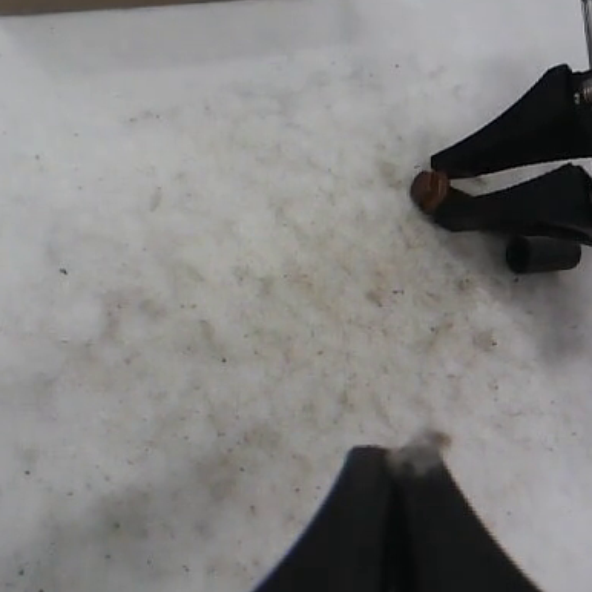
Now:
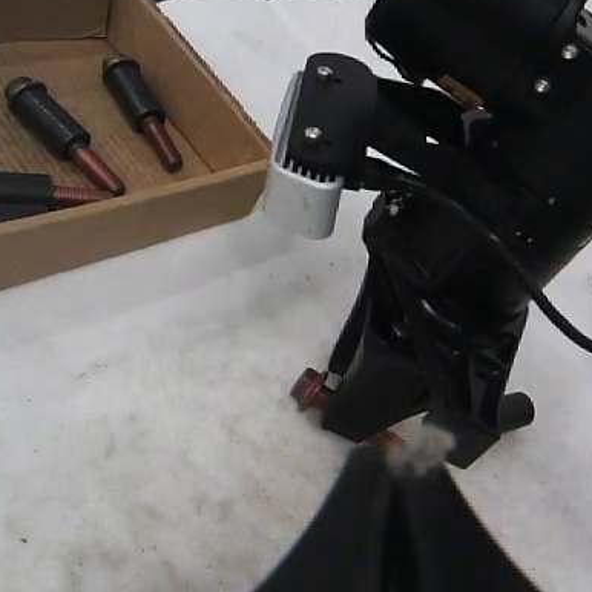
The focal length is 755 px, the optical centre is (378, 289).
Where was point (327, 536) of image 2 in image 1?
on the gripper
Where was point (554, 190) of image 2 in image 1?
moved
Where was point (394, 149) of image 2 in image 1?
moved
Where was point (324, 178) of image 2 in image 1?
moved
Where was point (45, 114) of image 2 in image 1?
out of view
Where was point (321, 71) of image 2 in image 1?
moved
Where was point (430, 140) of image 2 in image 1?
moved
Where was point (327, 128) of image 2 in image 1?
moved
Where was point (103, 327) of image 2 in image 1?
[157, 77]
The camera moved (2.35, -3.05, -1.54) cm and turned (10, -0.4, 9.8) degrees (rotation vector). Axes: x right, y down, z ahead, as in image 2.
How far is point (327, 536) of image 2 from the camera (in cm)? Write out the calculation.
Same point in image 1: it moves with the camera, so can't triangulate
Estimated depth ≈ 8.8 cm
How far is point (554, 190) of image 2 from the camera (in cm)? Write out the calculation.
Same point in image 1: it moved, so can't triangulate
Estimated depth ≈ 24.3 cm
